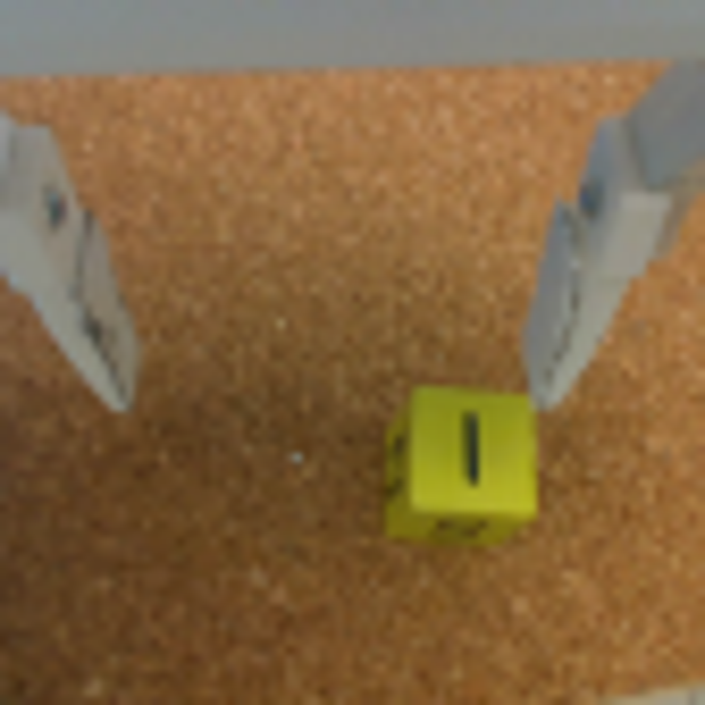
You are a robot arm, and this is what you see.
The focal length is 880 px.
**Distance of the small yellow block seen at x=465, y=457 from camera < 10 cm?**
no

